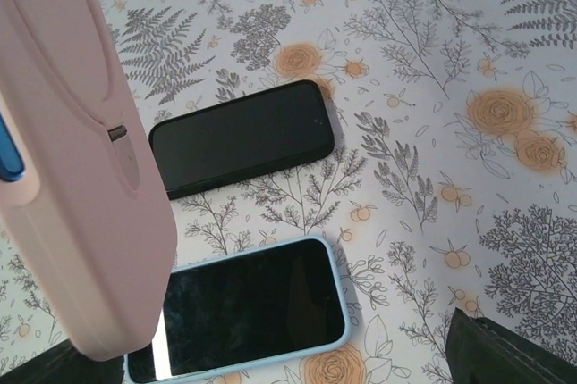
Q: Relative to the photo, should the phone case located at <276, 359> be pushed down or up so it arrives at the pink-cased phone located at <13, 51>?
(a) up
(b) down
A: (a)
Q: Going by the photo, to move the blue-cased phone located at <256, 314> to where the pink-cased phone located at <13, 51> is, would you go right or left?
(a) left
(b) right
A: (a)
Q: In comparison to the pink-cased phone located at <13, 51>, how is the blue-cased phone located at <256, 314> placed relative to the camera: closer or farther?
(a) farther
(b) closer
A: (a)
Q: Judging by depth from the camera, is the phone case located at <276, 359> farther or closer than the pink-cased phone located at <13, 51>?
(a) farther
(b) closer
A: (a)
